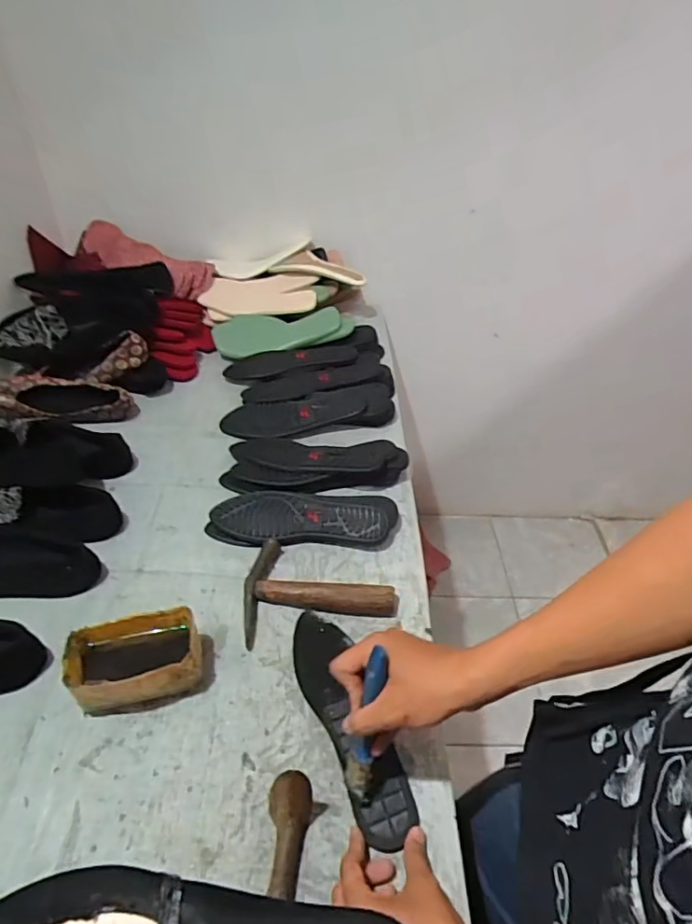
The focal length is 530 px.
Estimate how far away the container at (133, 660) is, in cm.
55.4
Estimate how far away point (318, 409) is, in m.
0.868
